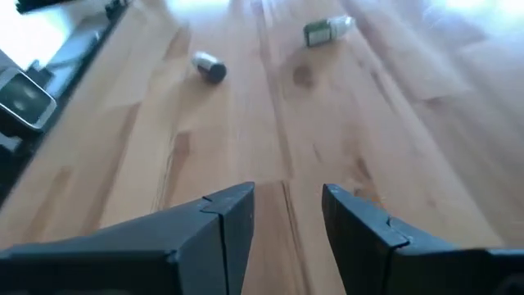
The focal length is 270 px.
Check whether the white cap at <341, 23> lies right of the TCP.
Yes.
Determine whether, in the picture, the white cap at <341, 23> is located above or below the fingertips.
Above.
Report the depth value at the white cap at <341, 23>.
Approx. 0.254 m.
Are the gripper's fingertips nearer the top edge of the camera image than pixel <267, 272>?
Yes.
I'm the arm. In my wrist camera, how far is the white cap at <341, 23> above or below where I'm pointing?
Up 0.079 m.
